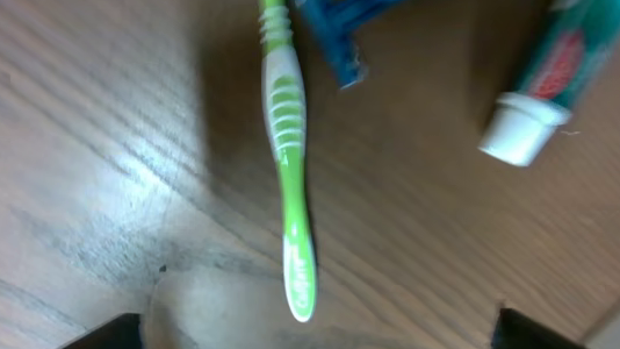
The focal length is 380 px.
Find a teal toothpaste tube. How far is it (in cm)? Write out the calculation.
Pixel: (592, 11)
Edges: (536, 48), (588, 82)
Apparent size = sqrt((588 - 536)^2 + (82 - 48)^2) = 62 px
True size ≈ 2.1 cm
Depth = focal length * true size / apparent size = 380 * 2.1 / 62 = 12.9 cm
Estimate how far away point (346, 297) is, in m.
0.18
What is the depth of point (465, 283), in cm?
18.4
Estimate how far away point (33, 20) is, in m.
0.12
